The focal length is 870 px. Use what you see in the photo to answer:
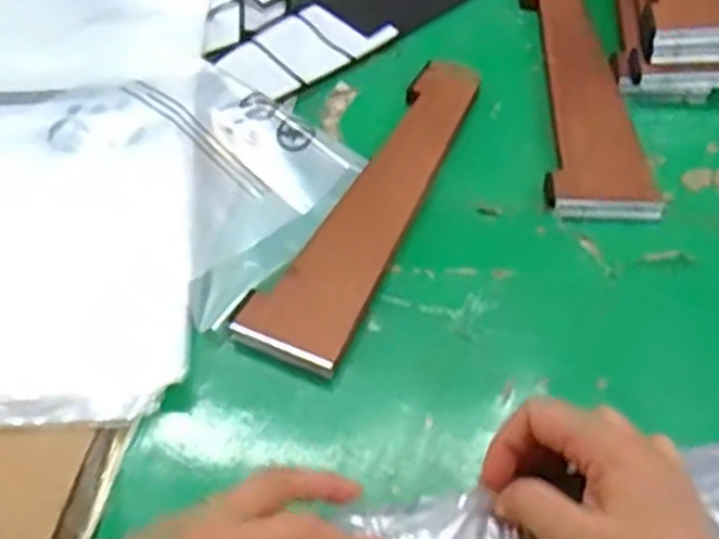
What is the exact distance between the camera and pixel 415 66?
78.2cm

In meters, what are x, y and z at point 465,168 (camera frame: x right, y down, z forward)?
(0.084, -0.080, 0.692)

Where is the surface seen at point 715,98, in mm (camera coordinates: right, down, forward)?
(295, -142, 738)

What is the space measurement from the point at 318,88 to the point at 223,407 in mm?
336

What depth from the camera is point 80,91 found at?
726mm

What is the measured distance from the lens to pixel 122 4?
0.836 meters

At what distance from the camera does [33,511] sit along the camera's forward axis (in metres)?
0.507

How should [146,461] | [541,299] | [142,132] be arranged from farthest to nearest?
[142,132]
[541,299]
[146,461]

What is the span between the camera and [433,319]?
604 millimetres

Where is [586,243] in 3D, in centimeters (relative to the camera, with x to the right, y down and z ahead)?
(16.4, -1.9, 63.9)

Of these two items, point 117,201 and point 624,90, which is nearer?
point 117,201

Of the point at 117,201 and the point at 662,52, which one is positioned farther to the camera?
the point at 662,52

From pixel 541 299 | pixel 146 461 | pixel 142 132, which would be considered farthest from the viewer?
pixel 142 132

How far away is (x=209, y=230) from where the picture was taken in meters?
0.650

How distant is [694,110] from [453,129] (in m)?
0.202

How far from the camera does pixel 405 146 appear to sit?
27.73 inches

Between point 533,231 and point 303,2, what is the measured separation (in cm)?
36.2

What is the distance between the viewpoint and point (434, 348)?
58.9cm

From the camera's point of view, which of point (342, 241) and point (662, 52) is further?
point (662, 52)

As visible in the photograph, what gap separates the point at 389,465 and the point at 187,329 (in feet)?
0.550

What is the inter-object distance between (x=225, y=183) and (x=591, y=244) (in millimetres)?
282

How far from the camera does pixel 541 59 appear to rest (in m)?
0.782

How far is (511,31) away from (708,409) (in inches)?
16.19
